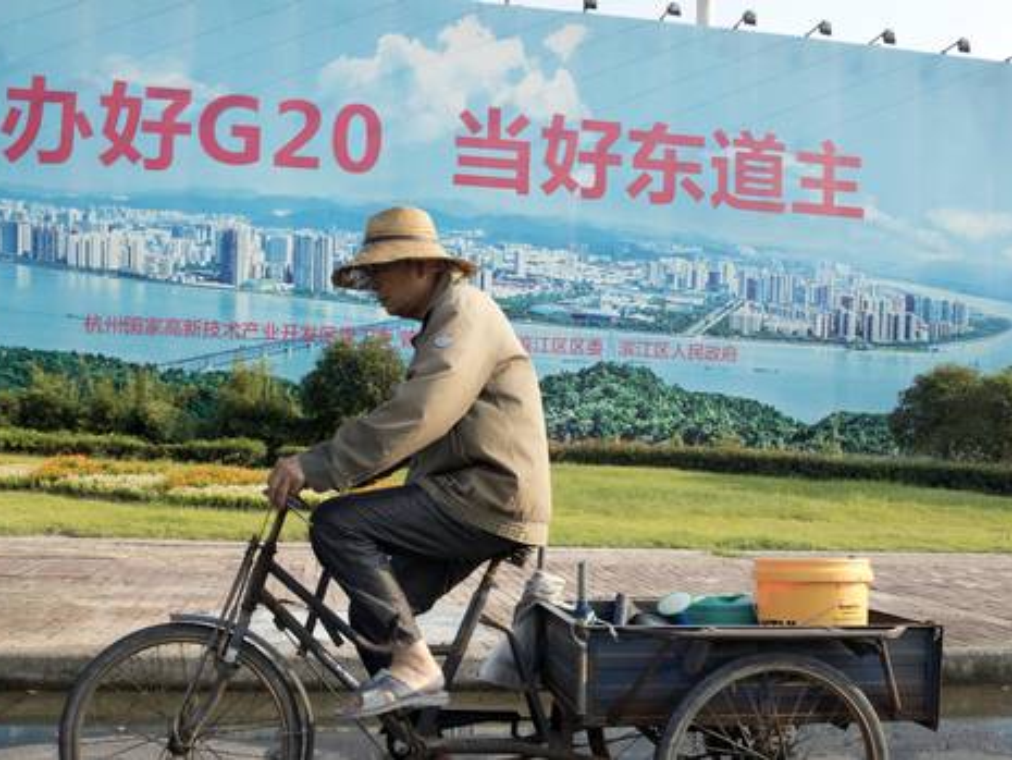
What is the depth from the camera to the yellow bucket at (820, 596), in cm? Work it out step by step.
Edges: (752, 591), (871, 591)
Actual span across the line of sight ~ 34.7 cm
Span in pixels = 871 - 752 = 119 px
Focal length ~ 1220 px
Depth = focal length * actual span / span in pixels = 1220 * 34.7 / 119 = 355.7 cm
